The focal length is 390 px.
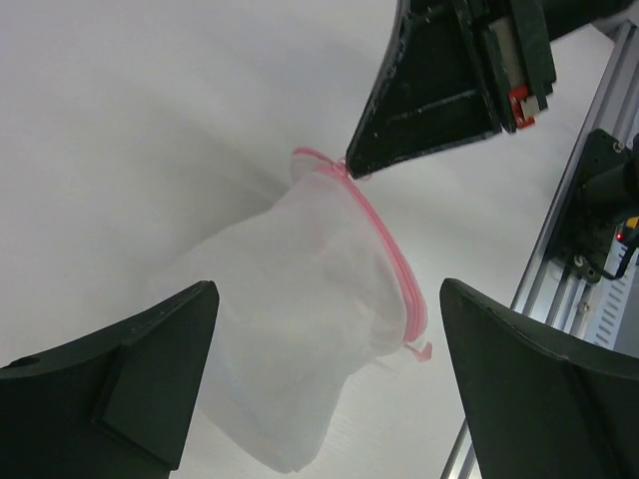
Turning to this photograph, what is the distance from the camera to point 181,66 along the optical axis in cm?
37.8

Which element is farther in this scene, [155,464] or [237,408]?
[237,408]

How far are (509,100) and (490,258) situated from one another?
28.5 centimetres

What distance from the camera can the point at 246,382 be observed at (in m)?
0.327

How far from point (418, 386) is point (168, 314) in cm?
31.8

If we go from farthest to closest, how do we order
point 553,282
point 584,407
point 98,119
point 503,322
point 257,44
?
point 553,282, point 257,44, point 98,119, point 503,322, point 584,407

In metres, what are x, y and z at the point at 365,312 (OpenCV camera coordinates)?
(0.039, 0.068, 0.366)

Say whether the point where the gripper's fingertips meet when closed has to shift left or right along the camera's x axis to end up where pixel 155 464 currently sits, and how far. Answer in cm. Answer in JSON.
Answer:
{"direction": "left", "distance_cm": 4.4}

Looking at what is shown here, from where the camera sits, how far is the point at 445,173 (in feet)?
1.413

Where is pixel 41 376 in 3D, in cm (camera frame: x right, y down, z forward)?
(-4.5, 2.2, 6.1)

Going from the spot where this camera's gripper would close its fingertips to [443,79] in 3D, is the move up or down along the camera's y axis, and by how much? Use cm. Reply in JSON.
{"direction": "up", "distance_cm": 9.4}

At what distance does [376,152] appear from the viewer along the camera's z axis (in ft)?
0.685

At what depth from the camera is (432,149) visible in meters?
0.201

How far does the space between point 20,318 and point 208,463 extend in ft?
0.609

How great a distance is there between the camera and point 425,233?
1.339 ft

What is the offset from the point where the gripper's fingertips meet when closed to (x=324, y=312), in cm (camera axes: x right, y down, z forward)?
(-0.1, 4.7, 20.6)

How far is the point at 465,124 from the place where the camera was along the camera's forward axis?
0.190 metres

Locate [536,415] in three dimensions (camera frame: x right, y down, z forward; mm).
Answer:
(45, 37, 81)

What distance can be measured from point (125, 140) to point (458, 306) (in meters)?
0.333

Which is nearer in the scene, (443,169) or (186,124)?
(186,124)

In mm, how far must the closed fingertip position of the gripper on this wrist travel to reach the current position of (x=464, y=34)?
121

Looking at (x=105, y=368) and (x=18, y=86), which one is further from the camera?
(x=18, y=86)

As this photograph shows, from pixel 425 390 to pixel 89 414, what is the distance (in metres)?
0.348

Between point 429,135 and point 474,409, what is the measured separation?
13.4cm

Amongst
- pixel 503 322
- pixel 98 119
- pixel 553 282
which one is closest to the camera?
pixel 503 322

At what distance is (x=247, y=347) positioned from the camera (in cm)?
33.2

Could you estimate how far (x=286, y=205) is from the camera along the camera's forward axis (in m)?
0.367
